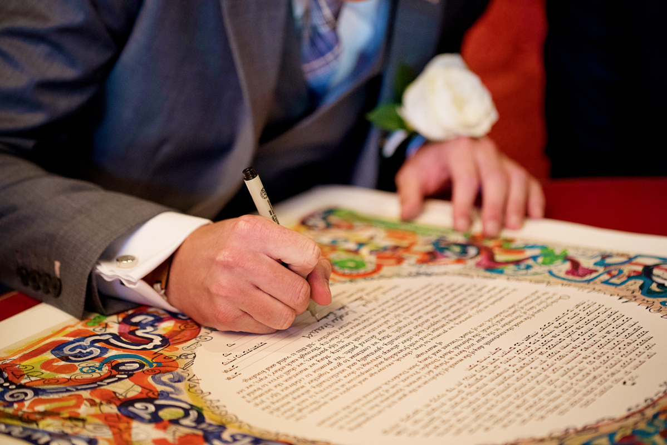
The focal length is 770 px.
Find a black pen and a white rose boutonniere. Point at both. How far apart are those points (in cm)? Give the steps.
Black pen: pixel (259, 194), depth: about 53.5 cm
White rose boutonniere: pixel (441, 102), depth: about 76.0 cm
Offset across the image: about 18.6 cm
Depth offset = 76.0 - 53.5 = 22.5 cm
Straight-line distance = sqrt(offset across the image^2 + depth offset^2) = sqrt(18.6^2 + 22.5^2) = 29.2 cm
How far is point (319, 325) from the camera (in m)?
0.548
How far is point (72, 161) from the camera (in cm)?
70.9
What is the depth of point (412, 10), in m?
0.841
